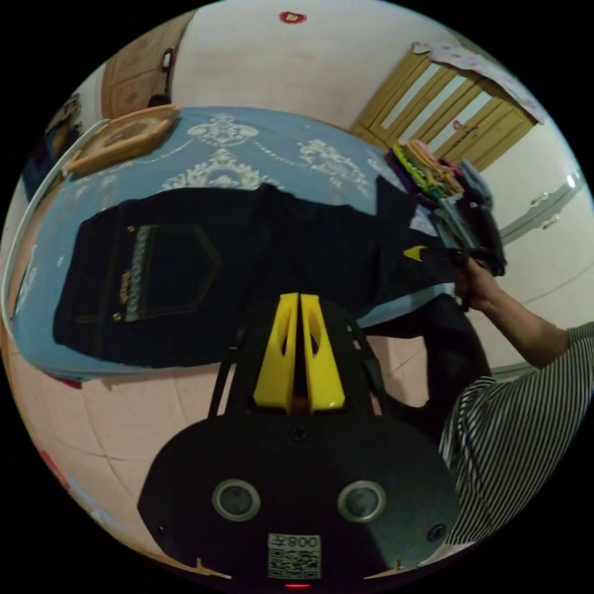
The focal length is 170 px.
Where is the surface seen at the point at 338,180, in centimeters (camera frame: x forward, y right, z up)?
(55.6, 14.8, 46.3)

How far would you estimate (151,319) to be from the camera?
0.716ft

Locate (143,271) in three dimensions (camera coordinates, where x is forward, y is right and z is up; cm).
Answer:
(22.5, -26.7, 5.4)

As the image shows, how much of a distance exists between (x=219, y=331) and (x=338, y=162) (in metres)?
0.81

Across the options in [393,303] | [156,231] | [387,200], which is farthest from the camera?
[387,200]

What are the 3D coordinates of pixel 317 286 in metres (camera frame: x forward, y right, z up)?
(0.357, 0.037, 0.034)

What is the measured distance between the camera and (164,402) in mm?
672

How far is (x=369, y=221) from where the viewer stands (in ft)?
1.51

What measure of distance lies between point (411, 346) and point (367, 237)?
1.34m

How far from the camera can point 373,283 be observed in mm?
425

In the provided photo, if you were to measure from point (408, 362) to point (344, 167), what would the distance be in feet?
4.99

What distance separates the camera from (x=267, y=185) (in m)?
0.37

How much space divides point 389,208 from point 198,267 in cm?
73.9

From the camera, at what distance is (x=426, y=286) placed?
53.5 centimetres

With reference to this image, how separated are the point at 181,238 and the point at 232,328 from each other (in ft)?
0.63

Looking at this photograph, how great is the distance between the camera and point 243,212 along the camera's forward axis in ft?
1.07

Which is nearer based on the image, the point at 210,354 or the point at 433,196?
the point at 210,354

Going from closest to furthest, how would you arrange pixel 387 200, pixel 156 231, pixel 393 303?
pixel 156 231
pixel 393 303
pixel 387 200

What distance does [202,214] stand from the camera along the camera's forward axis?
294 millimetres

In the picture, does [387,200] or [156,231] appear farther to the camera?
[387,200]

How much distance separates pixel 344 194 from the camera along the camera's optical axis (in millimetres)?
539

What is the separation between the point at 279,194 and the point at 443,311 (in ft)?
2.30

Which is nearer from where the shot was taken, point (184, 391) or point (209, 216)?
point (209, 216)
